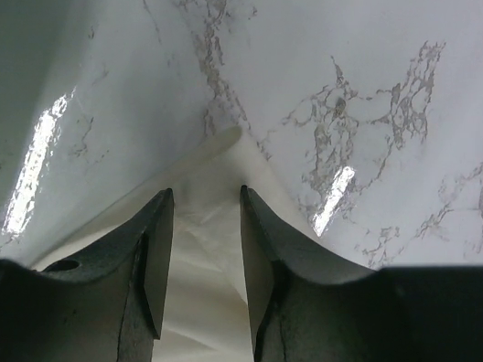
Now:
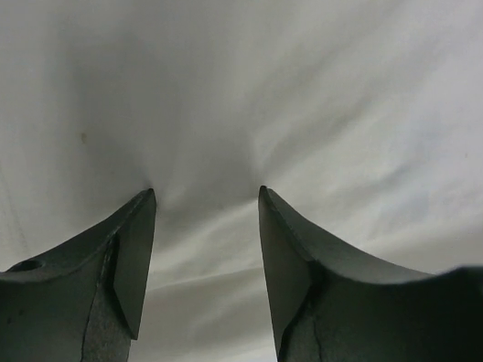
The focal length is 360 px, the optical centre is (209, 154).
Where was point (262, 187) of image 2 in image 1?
moved
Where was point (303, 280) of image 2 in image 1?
on the gripper
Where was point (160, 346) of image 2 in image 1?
out of view
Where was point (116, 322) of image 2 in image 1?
on the gripper
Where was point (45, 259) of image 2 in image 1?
on the gripper
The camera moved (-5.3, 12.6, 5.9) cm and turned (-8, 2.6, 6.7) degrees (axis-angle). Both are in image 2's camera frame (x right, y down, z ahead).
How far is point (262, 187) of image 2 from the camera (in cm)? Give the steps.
Same point in image 1: it moved, so can't triangulate
Depth by eye ≈ 15.6 cm
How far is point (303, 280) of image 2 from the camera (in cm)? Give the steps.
Same point in image 1: it moves with the camera, so can't triangulate
Depth by eye ≈ 8.0 cm
